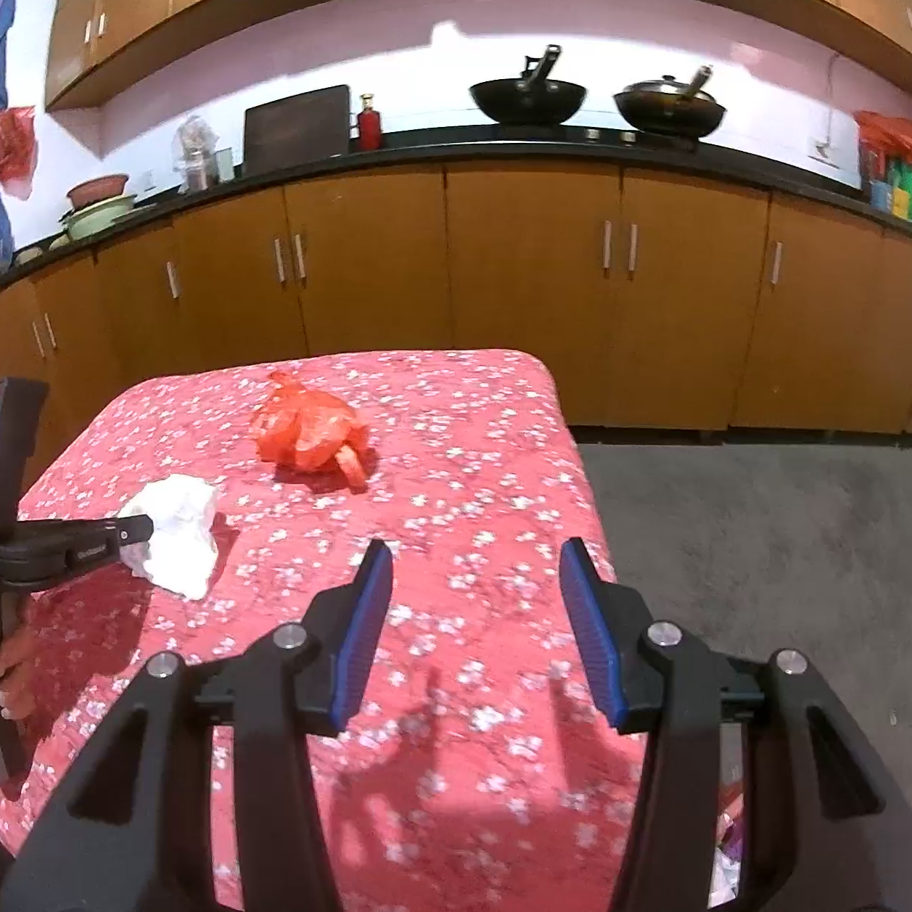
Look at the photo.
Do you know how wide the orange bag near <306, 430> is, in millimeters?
Approx. 58 mm

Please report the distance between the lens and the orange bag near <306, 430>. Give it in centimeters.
Approx. 28 cm

